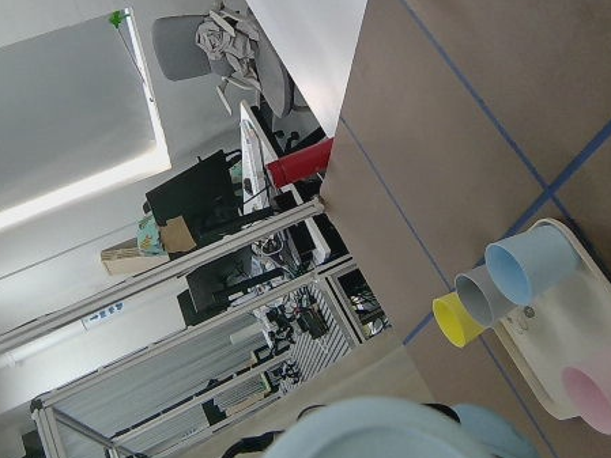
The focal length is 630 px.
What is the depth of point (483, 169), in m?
0.850
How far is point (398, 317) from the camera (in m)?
1.392
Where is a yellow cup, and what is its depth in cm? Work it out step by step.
Pixel: (456, 324)
Edge pixels: (438, 298), (471, 340)
Span in the image = √((471 - 438)² + (340 - 298)²) = 53 px
True span ≈ 7.6 cm
Depth = focal length · true span / span in the image = 630 · 7.6 / 53 = 90.3 cm
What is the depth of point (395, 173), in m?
1.116
